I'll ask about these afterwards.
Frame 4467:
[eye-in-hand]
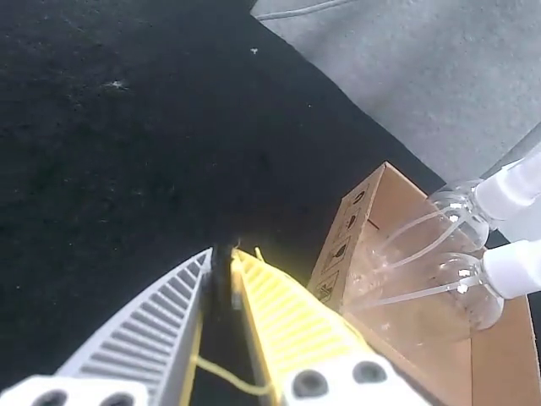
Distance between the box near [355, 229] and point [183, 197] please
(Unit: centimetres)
11.2cm
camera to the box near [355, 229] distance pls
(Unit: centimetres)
24.8cm
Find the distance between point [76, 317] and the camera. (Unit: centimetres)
17.3cm
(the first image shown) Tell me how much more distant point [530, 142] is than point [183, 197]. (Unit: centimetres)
19.1cm
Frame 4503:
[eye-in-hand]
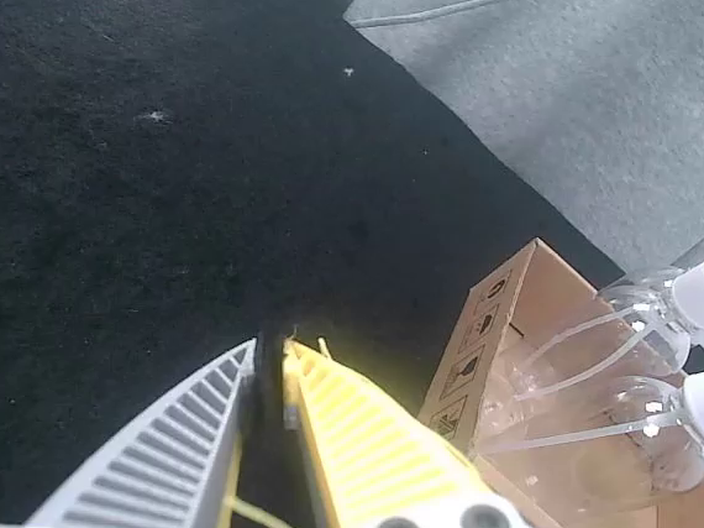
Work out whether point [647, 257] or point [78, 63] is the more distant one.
Point [647, 257]
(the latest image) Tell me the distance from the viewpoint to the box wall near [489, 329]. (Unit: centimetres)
26.1cm
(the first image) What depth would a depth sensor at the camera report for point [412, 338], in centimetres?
26.0cm
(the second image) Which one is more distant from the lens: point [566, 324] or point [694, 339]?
Point [566, 324]
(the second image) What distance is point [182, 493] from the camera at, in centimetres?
8.7cm
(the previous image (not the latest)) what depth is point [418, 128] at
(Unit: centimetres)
47.5cm
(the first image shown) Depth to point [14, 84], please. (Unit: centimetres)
22.1cm
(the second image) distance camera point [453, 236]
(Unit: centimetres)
35.4cm
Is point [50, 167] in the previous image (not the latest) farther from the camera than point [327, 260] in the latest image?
No
